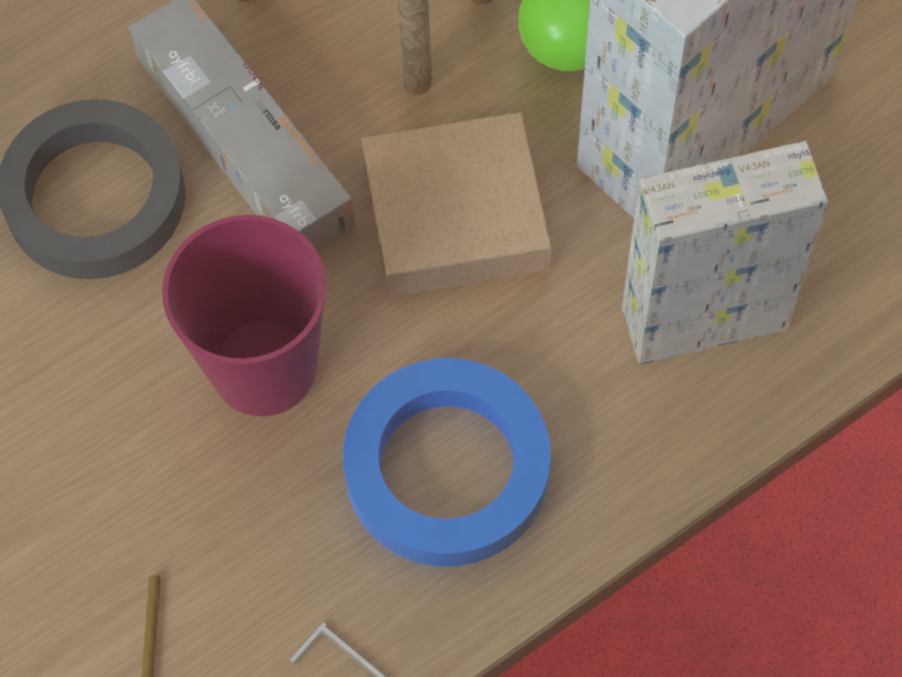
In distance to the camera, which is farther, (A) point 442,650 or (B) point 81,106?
(B) point 81,106

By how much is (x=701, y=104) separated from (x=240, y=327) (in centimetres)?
29.8

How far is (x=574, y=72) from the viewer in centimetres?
131.2

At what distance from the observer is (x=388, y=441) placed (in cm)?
121.7

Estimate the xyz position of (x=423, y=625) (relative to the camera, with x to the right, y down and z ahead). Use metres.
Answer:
(-0.015, 0.158, 1.174)

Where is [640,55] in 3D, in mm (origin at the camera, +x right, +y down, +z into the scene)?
(99, -147, 1115)

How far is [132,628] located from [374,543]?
14.1 centimetres

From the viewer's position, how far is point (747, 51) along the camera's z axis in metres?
1.15

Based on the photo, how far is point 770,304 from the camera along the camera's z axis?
1197 millimetres

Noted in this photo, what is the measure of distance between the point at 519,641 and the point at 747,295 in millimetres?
228

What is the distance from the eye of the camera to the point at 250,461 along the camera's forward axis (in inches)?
47.78

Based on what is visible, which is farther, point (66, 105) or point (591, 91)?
point (66, 105)

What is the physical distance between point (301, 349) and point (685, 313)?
214 mm

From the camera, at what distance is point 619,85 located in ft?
3.80

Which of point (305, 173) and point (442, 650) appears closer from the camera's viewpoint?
point (442, 650)

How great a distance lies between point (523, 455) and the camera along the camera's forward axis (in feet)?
3.89

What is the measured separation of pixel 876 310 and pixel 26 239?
497 millimetres

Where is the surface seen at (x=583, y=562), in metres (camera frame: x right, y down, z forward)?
(0.073, 0.125, 1.187)

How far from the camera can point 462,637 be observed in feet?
3.84

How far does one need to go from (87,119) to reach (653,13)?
1.249 ft

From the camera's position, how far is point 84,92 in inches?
51.63
